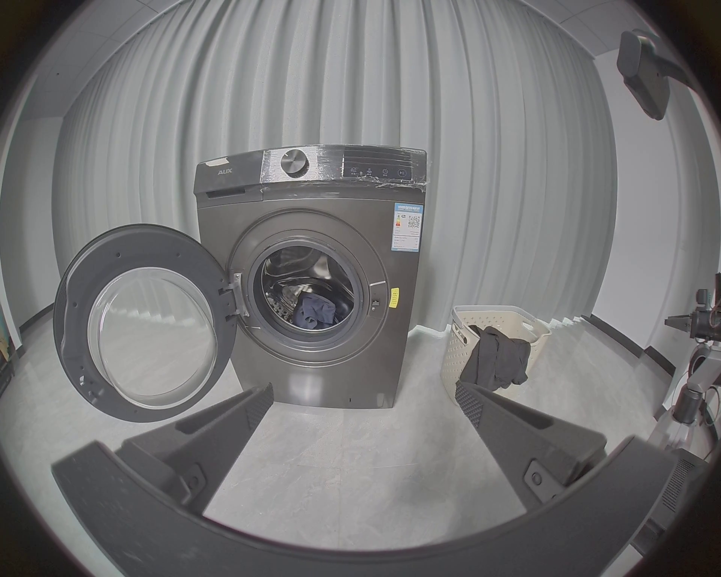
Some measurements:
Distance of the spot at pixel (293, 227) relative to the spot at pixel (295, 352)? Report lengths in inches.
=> Around 14.7 in.
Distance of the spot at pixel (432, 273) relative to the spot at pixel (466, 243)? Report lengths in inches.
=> Around 10.6 in.
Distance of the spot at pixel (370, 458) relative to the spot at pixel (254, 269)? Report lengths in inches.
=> Around 26.5 in.
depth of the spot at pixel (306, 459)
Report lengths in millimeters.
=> That's 481 mm.
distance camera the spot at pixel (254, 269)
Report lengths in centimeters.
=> About 47.8 cm from the camera.
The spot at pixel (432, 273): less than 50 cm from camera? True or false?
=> false
